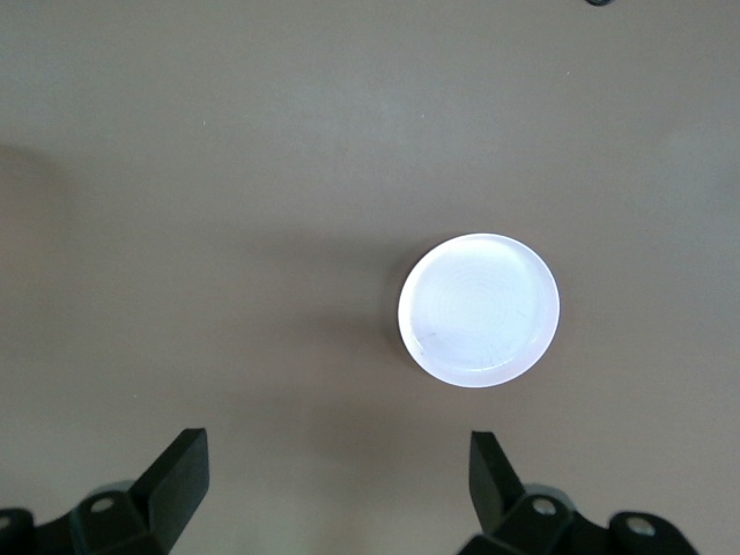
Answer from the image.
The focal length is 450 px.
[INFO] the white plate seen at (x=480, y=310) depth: 53.5 cm
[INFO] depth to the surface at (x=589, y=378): 55.7 cm
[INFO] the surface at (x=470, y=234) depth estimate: 52.0 cm
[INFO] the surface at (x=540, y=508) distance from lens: 10.3 cm
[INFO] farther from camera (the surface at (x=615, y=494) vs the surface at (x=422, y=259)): The surface at (x=615, y=494)
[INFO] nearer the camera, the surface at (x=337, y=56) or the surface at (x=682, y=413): The surface at (x=337, y=56)
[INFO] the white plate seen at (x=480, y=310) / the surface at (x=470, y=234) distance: 9.2 cm
